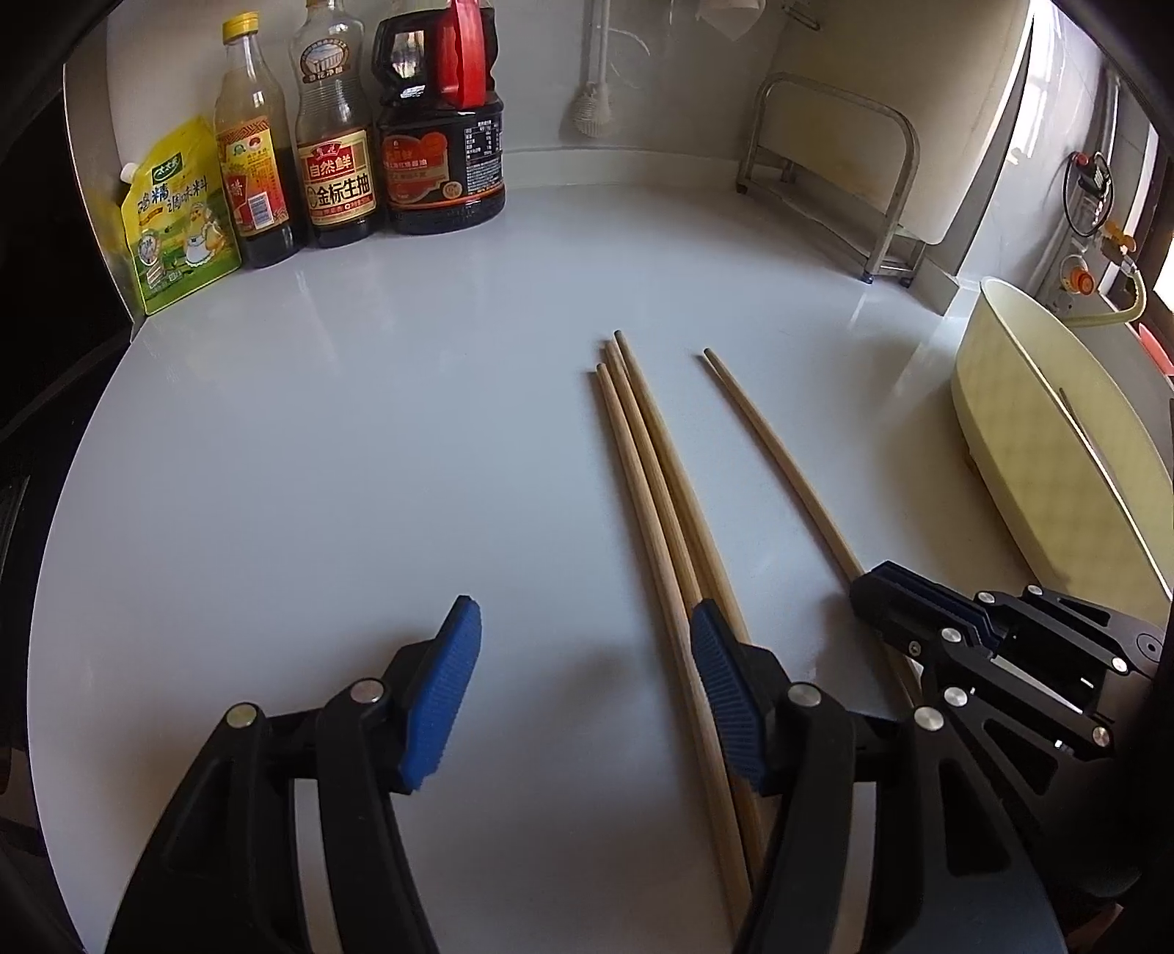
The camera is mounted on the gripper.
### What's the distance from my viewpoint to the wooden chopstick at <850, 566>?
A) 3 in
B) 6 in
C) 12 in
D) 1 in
B)

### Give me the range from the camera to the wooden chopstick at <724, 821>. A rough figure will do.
4 in

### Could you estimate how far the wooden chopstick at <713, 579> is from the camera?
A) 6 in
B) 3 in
A)

